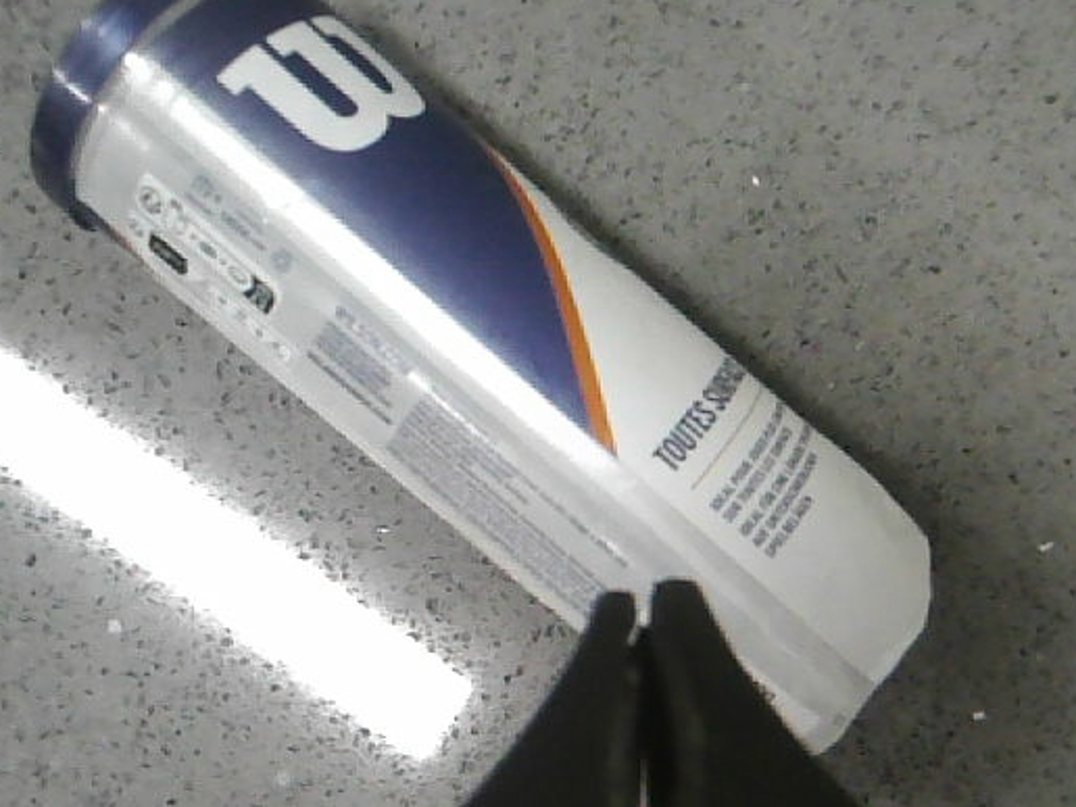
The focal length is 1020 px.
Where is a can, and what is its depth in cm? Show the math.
Position in the image: (219, 126)
Opposite edges: (97, 12), (866, 697)
Span in the image = sqrt((866 - 97)^2 + (697 - 12)^2) = 1030 px
Actual span ≈ 21.1 cm
Distance = focal length * actual span / span in the image = 1020 * 21.1 / 1030 = 20.9 cm
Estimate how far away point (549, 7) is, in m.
0.293
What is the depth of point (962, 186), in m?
0.305
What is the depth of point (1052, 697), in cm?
29.3
